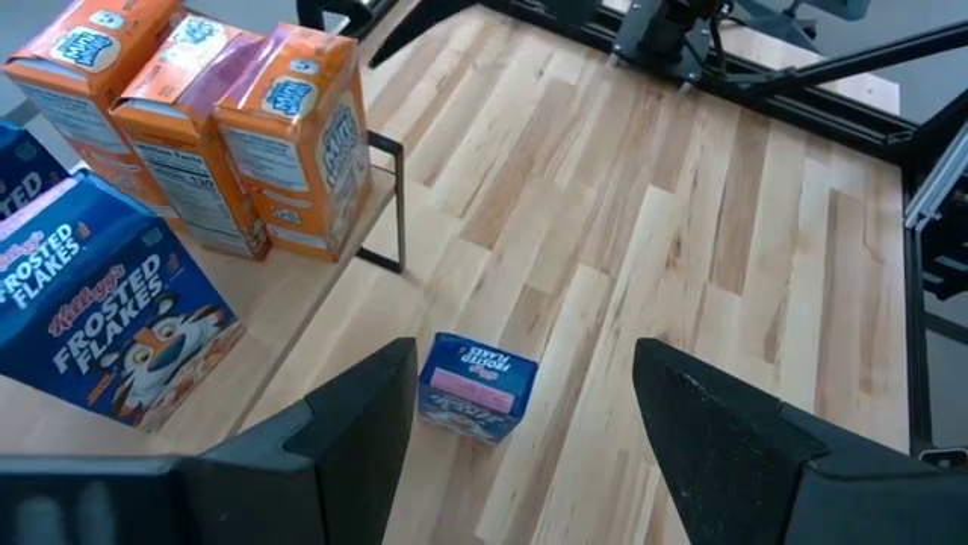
Wrist-cam up/down from the tool axis toward the orange cereal box at (71, 68): up
forward gripper travel left to the orange cereal box at (71, 68): 13.3 cm
gap fingertips the blue box at (123, 327): 18.7 cm
lateral gap from the fingertips to the orange cereal box at (71, 68): left: 19.2 cm
